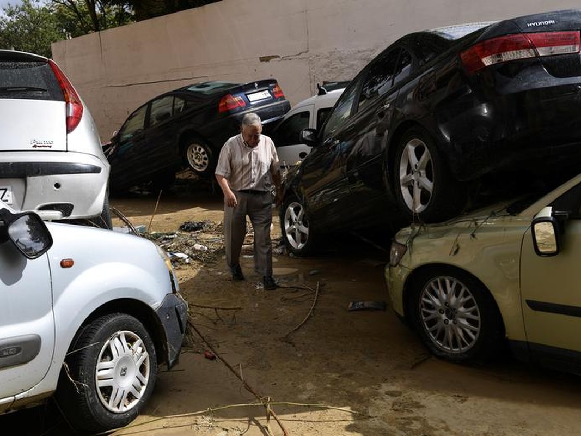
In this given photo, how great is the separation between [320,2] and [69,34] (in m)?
23.2

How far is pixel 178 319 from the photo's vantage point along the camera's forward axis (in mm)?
3950

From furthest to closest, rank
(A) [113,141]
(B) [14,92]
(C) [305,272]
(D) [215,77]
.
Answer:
1. (D) [215,77]
2. (A) [113,141]
3. (C) [305,272]
4. (B) [14,92]

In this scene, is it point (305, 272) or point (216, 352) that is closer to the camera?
point (216, 352)

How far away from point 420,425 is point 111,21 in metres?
26.4

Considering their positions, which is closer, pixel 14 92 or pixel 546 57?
pixel 546 57

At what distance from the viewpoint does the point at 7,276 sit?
2.96m

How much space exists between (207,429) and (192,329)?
1.74 m

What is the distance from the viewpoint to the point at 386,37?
1230cm

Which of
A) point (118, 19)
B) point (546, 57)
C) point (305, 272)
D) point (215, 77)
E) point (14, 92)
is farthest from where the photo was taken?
point (118, 19)

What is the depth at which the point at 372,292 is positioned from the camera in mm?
6278

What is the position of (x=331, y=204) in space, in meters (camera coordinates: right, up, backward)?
(0.41, 0.14, -6.41)

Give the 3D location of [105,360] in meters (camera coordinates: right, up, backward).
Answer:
(-0.96, -0.74, -3.40)

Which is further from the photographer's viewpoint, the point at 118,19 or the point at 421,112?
the point at 118,19

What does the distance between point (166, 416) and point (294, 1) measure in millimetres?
11479

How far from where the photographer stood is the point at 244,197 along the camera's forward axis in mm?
6615

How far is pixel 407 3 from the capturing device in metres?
11.9

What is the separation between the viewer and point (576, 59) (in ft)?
12.9

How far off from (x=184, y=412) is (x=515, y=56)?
2.90 meters

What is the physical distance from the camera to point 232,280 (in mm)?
7057

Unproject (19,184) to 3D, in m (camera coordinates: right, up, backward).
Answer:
(-1.86, 0.23, -4.50)

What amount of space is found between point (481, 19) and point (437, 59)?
7072 millimetres

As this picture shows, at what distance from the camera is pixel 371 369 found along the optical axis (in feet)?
14.6
